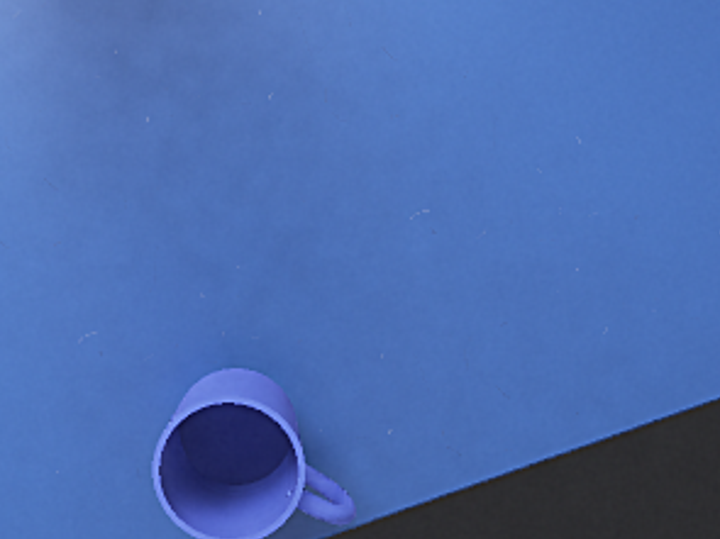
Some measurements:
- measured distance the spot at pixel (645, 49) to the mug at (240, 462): 0.323 meters
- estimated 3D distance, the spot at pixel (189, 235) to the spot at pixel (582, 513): 1.157 meters
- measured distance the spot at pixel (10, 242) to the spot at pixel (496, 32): 0.296 meters
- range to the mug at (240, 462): 0.462 meters
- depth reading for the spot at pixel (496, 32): 0.481 meters
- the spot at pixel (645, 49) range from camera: 0.490 meters
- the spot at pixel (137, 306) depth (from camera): 0.458 meters
